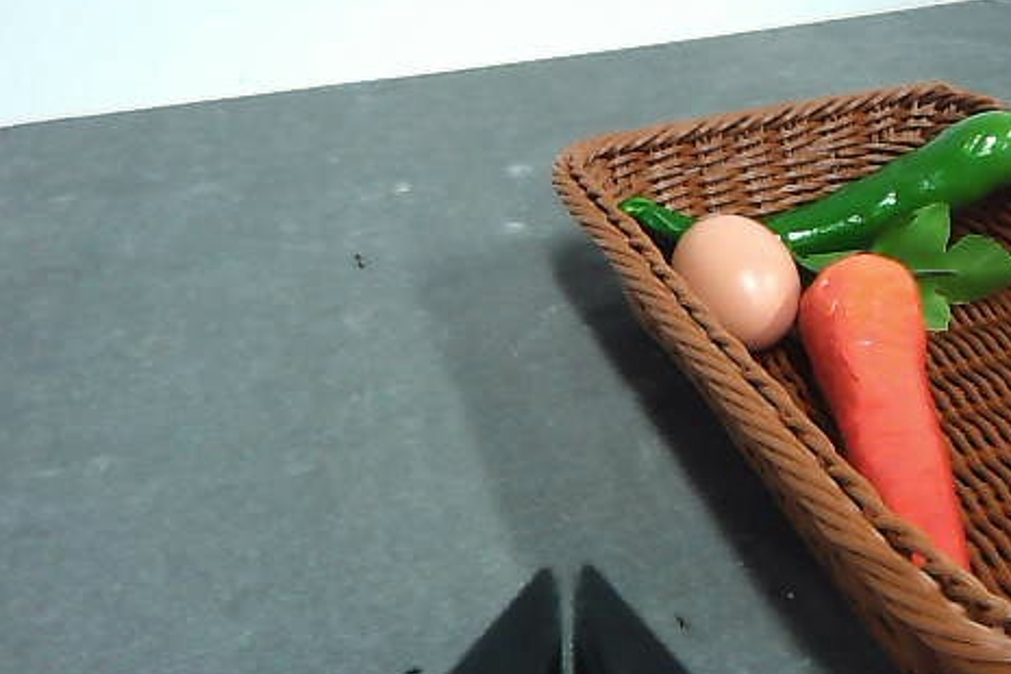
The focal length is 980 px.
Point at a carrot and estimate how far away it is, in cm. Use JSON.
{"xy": [864, 333], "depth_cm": 30.6}
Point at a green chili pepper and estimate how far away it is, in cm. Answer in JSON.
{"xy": [979, 155], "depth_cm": 38.5}
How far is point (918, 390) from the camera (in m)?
0.290
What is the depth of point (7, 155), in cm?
62.1
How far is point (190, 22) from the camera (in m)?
0.660
